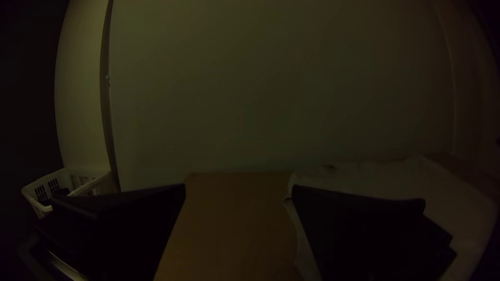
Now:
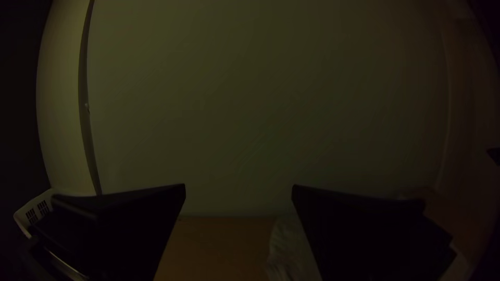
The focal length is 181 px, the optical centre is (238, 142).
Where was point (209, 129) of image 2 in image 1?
[223, 82]
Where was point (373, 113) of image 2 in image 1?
[374, 67]
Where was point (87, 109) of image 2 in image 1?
[107, 81]
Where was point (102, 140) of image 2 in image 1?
[121, 107]
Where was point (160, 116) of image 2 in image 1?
[178, 76]
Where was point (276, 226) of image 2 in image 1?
[293, 175]
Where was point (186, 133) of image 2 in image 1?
[202, 88]
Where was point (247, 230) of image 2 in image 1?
[263, 179]
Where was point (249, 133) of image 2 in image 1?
[260, 84]
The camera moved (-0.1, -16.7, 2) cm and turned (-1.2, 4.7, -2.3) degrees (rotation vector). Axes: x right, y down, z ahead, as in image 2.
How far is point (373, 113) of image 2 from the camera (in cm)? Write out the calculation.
Match in image 1: (374, 67)
Lens distortion: too large to triangulate
Depth by eye ≈ 49.7 cm
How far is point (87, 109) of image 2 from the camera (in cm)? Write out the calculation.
Match in image 1: (107, 81)
Lens distortion: too large to triangulate
Depth by eye ≈ 51.7 cm
